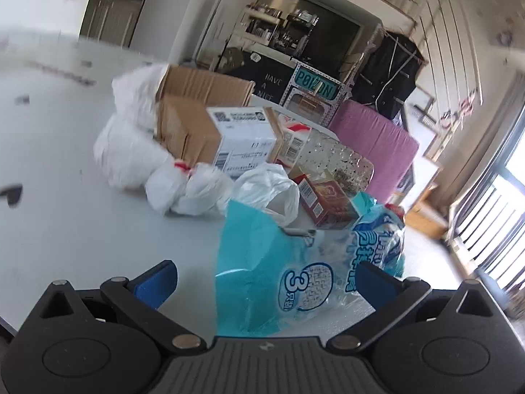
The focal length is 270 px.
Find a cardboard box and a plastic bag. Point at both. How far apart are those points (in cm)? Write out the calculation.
Cardboard box: pixel (233, 139), depth: about 25.4 cm
Plastic bag: pixel (135, 89), depth: about 25.6 cm
Gap across the image: about 13.1 cm
Depth gap = 25.6 - 25.4 = 0.2 cm
Straight-line distance = sqrt(gap across the image^2 + depth gap^2) = sqrt(13.1^2 + 0.2^2) = 13.1 cm
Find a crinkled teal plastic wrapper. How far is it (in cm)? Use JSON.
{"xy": [275, 279], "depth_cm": 15.0}
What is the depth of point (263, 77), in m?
2.028
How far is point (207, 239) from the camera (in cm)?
21.7
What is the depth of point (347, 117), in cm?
185.4
